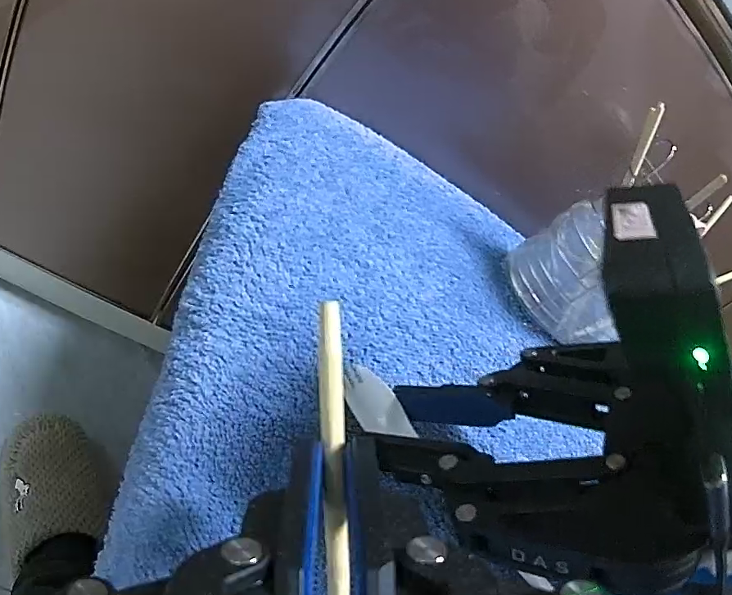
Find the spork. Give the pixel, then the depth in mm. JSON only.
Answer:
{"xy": [374, 402], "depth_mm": 221}

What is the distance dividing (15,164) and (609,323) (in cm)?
58.2

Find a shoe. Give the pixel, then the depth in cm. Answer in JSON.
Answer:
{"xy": [47, 480], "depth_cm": 43.0}

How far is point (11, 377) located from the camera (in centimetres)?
51.4

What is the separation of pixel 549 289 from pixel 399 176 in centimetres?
14.2

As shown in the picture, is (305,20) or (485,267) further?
(485,267)

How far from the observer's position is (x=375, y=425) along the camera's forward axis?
216mm

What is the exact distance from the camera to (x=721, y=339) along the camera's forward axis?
0.095m

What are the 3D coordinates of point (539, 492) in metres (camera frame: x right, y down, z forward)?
(0.057, 0.063, 0.149)

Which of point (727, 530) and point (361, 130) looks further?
point (361, 130)

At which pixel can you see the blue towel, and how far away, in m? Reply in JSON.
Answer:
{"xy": [309, 226], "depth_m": 0.280}

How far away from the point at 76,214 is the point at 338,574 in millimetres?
492

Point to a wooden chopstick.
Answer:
[337, 505]

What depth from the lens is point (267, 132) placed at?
0.310 meters

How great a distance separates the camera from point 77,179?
0.436 m

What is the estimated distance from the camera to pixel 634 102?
14.31 inches

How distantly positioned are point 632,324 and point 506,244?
0.340 m

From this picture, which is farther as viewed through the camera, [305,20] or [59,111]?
[59,111]

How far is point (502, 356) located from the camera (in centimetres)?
33.2

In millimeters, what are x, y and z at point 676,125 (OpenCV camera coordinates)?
(281, -156, 372)

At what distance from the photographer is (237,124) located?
1.313ft

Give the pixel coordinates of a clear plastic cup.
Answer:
(562, 275)
